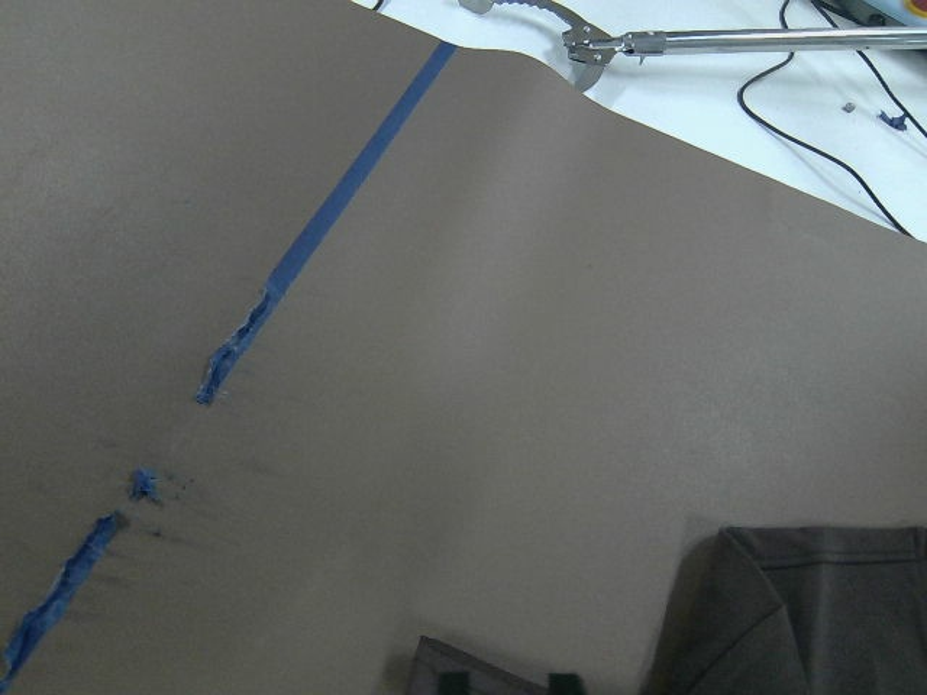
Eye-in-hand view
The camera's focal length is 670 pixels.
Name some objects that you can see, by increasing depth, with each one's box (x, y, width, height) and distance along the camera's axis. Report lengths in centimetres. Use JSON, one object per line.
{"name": "blue tape strip", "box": [0, 513, 120, 181], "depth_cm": 20.8}
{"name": "dark gray cloth", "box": [666, 528, 261, 167], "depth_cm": 25.7}
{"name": "blue tape strip", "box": [196, 42, 260, 362], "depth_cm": 26.4}
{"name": "metal clamp arm", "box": [459, 0, 468, 91], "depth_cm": 56.0}

